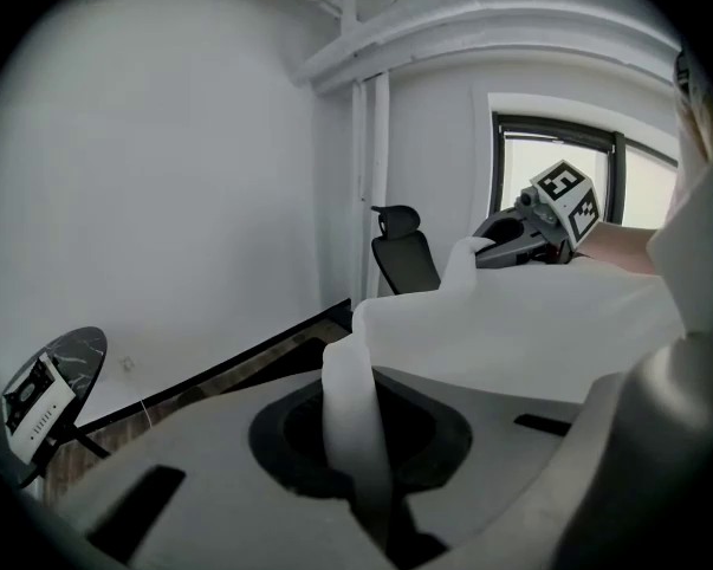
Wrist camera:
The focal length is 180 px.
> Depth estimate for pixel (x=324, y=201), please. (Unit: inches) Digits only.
55.1
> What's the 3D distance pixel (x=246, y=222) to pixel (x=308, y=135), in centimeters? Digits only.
81.9
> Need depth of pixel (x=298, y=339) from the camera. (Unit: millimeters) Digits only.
1507
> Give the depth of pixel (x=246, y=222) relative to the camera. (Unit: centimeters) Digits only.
98.4
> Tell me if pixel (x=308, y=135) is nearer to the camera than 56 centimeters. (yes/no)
no
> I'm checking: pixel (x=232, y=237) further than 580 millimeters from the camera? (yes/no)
yes
